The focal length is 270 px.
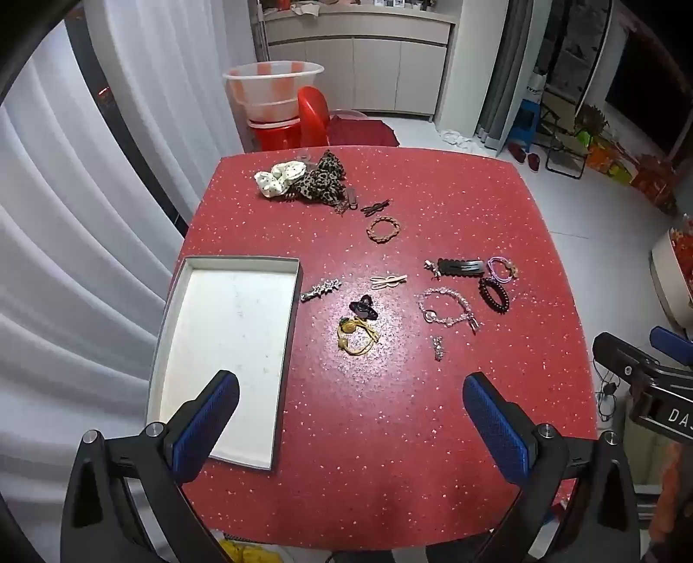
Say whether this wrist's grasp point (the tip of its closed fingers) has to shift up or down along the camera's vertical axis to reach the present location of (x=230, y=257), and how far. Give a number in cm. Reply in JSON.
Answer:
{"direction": "up", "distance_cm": 9.4}

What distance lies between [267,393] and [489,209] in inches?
20.41

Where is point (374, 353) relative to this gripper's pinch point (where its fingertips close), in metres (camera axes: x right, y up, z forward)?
(0.034, -0.044, 0.223)

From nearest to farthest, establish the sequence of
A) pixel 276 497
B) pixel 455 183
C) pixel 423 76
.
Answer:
pixel 276 497 → pixel 455 183 → pixel 423 76

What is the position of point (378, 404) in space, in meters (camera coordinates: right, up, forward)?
(0.039, -0.142, 0.324)

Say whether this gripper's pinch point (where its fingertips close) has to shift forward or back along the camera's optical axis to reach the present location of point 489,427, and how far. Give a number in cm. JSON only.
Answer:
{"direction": "back", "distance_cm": 5.1}

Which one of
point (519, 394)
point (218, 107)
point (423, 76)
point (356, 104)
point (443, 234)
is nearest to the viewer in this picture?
point (519, 394)

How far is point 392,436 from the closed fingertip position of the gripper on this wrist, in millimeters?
234

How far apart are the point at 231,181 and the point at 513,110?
1.642 m

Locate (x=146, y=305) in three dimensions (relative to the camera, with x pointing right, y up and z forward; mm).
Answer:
(-483, -25, 502)

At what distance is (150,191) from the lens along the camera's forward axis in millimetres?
599

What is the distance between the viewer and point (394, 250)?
16.76 inches

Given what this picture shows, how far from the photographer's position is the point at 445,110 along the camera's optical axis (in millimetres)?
1363

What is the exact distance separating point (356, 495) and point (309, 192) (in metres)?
0.488

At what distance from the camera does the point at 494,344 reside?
0.353m

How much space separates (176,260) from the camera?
636mm

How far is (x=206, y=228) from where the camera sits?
1.501ft

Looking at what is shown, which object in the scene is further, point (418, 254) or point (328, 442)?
point (418, 254)

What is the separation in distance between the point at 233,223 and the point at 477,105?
1.740 m

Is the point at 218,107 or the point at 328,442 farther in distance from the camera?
the point at 218,107

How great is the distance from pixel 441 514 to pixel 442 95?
6.536 ft

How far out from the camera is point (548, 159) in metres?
1.387

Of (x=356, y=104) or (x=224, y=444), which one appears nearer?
(x=224, y=444)

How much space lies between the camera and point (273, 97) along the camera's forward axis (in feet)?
2.876

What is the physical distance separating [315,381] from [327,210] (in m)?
0.296

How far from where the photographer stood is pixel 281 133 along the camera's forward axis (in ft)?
3.627

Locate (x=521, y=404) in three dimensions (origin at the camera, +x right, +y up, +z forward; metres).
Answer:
(0.256, -0.162, 0.311)
